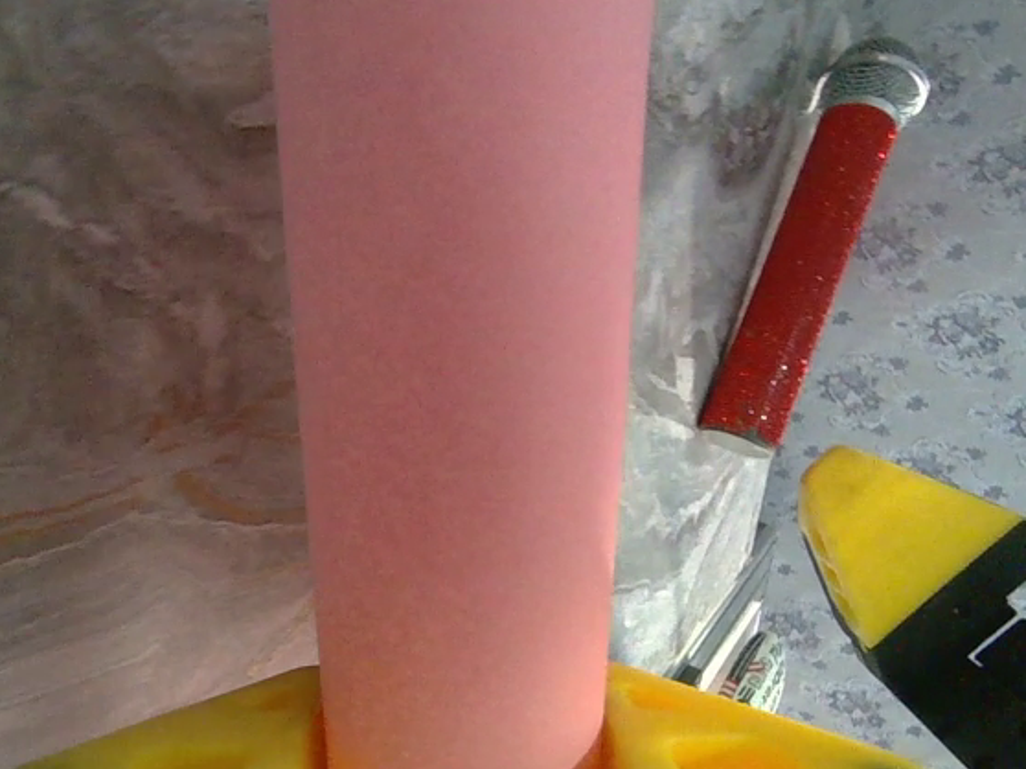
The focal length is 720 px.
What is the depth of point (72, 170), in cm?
9.9
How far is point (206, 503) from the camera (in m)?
0.132
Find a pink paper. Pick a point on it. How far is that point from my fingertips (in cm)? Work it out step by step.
Where the fingertips would meet: at (456, 703), depth ≈ 9.3 cm
Pink paper: at (460, 126), depth ≈ 4.8 cm
Forward = object depth − fingertip depth = 4.8 − 9.3 = -4.5 cm
Right of the fingertips ≈ 0.0 cm
Down from the fingertips ≈ -5.5 cm
Total distance = √(forward² + right² + down²) = √((-4.5)² + 0.0² + (-5.5)²) = 7.1 cm
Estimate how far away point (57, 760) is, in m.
0.067
